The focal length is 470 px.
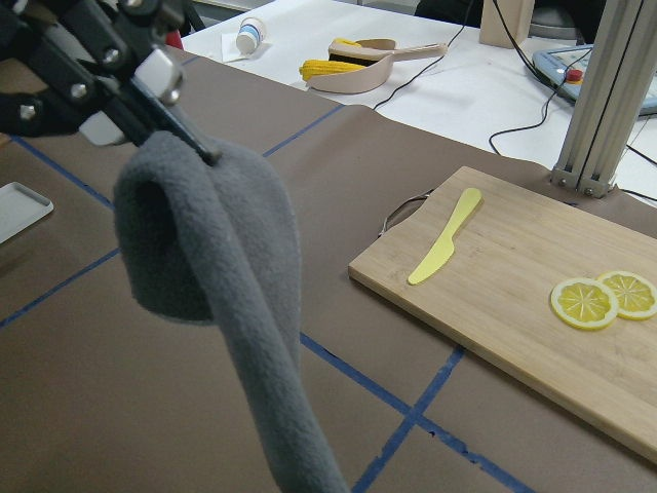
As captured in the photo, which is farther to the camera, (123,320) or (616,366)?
(123,320)

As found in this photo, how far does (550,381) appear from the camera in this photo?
0.399 metres

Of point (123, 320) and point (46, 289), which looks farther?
point (46, 289)

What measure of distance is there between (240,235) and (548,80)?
1030 millimetres

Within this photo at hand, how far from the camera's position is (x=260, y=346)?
0.525 ft

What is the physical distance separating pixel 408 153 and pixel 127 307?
0.426m

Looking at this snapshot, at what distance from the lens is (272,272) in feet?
0.625

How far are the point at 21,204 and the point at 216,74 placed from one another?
0.446 metres

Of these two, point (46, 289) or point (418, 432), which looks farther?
point (46, 289)

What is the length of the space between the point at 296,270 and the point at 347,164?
0.493 metres

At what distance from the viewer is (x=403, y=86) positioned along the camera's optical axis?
1.065 m

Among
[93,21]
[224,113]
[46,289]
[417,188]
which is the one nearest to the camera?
[93,21]

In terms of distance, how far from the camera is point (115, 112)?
0.574 feet

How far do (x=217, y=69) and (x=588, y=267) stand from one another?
78.0 cm

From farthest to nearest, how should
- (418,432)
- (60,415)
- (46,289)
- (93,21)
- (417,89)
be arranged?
(417,89), (46,289), (60,415), (418,432), (93,21)

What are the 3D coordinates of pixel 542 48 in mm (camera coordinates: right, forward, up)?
(522, 1164, 482)

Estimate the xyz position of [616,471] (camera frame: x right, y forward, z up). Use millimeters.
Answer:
(217, 357, -172)

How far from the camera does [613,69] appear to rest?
0.489 m

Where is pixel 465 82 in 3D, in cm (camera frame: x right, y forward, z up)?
(30.2, 105.7, 36.1)

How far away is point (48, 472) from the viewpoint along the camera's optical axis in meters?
0.388

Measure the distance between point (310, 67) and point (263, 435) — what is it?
100.2 cm

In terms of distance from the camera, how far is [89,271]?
0.558 metres

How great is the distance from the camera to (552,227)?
1.742 feet
